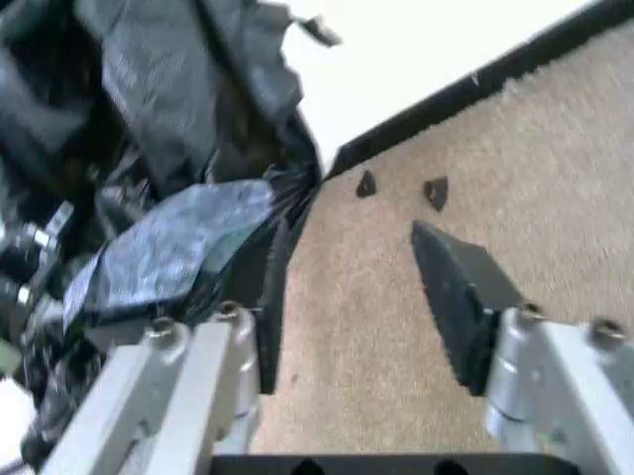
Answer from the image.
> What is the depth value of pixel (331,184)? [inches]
27.4 inches
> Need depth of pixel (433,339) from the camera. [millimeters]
489 millimeters
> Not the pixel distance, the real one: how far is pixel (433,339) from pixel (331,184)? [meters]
0.325 meters
